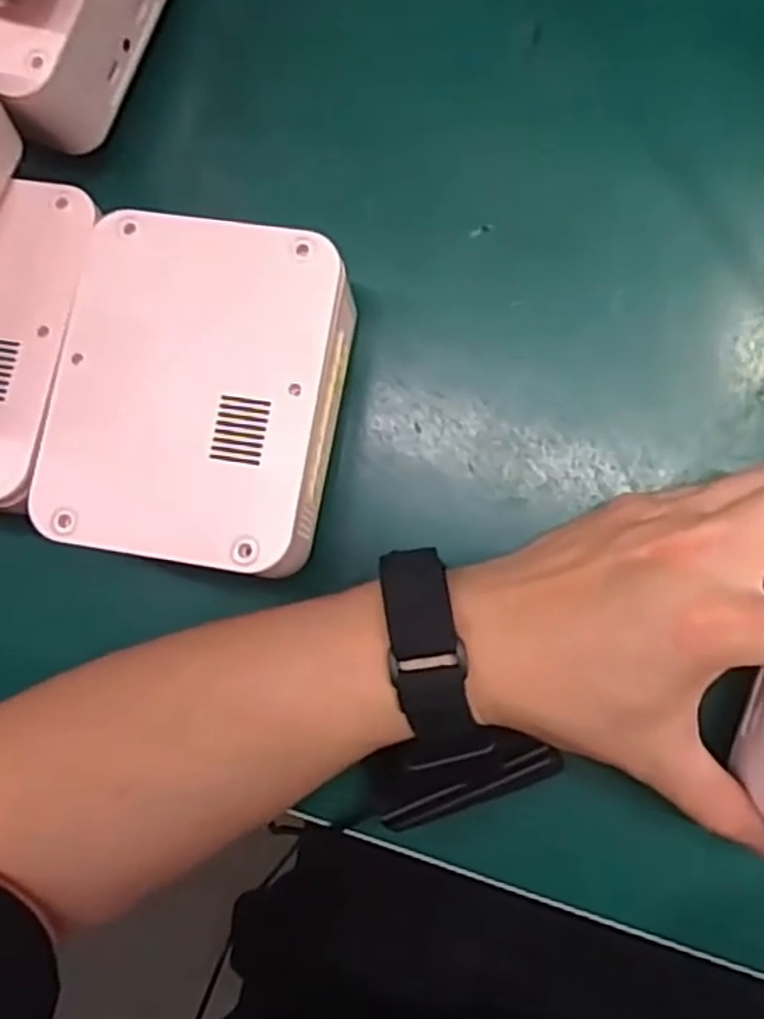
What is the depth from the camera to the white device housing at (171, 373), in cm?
31.6
